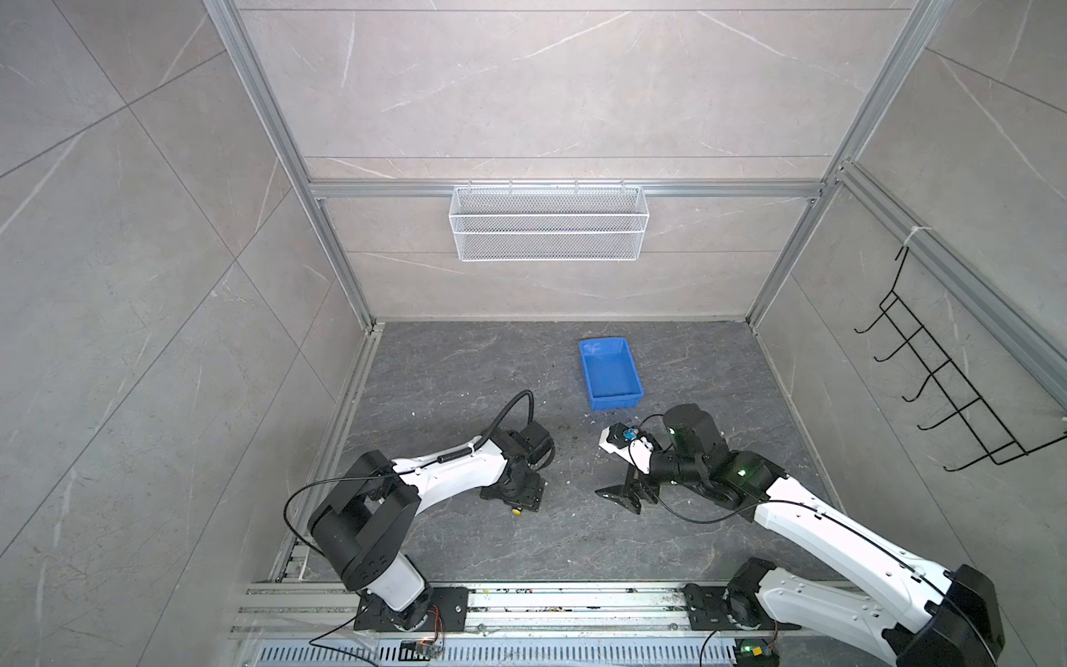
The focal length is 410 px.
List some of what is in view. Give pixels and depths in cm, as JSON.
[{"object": "aluminium base rail", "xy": [472, 622], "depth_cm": 73.7}, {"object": "white wire mesh basket", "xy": [608, 226], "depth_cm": 90.5}]
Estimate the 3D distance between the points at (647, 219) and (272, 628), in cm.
107.3
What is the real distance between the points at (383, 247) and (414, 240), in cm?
9.0
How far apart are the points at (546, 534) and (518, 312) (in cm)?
66.2
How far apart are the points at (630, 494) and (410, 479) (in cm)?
35.2
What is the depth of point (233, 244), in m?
0.734
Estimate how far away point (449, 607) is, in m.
0.743
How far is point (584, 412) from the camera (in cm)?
102.7
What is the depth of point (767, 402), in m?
1.055
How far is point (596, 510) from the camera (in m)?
0.874
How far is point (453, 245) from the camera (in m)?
0.928
